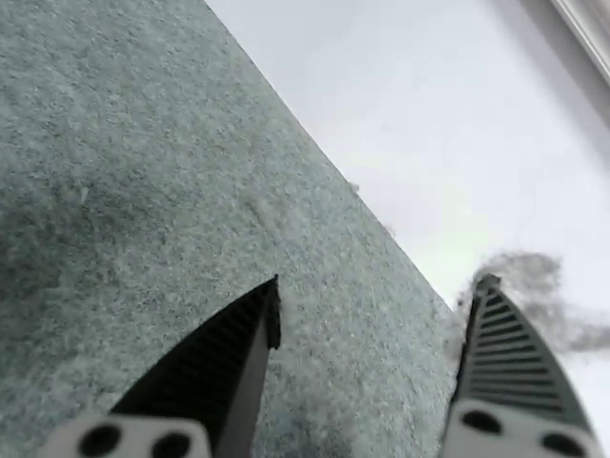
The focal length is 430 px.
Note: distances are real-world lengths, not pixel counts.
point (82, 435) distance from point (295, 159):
13.9 in
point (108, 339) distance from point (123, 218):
2.6 in
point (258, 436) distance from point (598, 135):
15.0 in
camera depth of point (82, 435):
2.8 in
